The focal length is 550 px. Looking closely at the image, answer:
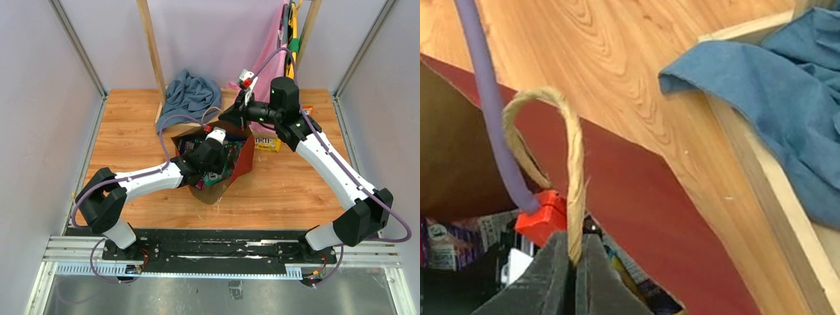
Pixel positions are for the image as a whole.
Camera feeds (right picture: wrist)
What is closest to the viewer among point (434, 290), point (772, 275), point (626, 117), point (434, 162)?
point (434, 290)

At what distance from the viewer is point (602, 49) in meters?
0.623

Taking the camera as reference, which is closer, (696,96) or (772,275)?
(772,275)

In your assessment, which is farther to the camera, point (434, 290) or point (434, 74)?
point (434, 74)

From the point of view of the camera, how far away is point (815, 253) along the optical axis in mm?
436

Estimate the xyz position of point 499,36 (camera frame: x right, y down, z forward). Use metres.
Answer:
(-0.155, -0.144, 0.642)

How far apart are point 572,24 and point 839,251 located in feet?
1.254

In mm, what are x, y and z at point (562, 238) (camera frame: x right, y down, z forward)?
(-17, 21, 137)

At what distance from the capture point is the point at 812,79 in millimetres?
517

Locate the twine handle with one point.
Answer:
(575, 165)

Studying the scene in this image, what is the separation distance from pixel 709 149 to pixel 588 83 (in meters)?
0.152

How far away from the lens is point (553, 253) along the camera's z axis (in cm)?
12.4

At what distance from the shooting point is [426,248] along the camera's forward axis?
340 mm

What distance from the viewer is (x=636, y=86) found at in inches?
23.39

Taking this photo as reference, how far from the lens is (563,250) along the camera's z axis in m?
0.127

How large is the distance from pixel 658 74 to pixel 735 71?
0.085 meters

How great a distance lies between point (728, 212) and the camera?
514mm

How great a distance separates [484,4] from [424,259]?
422 millimetres
